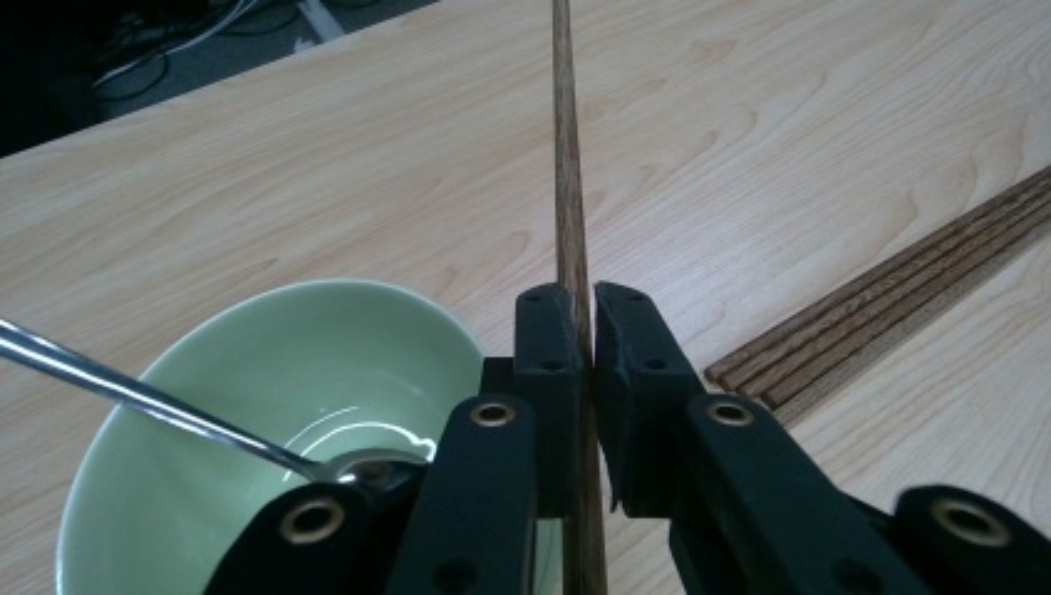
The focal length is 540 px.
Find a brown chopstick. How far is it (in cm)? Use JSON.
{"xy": [821, 345], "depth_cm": 23.0}
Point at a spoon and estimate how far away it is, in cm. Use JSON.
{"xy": [30, 350], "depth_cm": 14.7}
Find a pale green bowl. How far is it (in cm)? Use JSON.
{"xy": [333, 365], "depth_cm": 19.9}
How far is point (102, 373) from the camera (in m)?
0.155
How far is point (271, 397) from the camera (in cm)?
19.4
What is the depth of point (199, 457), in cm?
17.9
